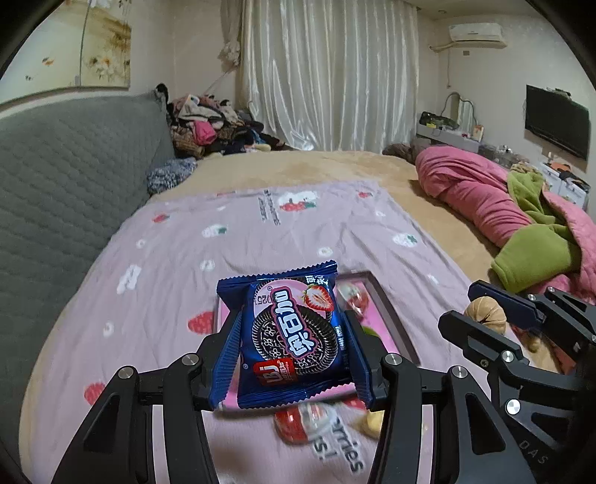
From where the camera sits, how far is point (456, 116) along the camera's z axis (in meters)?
2.35

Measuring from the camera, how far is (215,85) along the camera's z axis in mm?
1869

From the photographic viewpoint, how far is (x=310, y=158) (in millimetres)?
1297

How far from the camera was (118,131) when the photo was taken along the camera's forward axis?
0.71m

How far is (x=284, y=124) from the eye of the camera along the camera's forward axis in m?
2.13

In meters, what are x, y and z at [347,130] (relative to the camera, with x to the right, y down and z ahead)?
(0.618, -1.459, 2.360)

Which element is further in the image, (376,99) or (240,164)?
(376,99)

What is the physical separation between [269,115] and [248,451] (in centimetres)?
252.3

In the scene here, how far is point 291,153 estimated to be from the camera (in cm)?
140.7

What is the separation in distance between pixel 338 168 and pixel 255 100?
1579mm

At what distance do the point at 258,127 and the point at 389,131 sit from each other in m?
1.71

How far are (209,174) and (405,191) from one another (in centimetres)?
98.7

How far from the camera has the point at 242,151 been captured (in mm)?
1571

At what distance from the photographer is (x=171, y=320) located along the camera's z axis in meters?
0.38

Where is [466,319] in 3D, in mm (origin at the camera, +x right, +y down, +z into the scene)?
(92, 35, 94)

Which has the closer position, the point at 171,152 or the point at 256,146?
the point at 171,152

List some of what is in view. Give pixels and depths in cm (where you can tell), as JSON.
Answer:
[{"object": "blue cookie packet", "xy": [289, 335], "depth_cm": 10.5}, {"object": "red-and-clear capsule", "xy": [302, 423]}]

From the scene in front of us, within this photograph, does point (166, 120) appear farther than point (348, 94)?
No
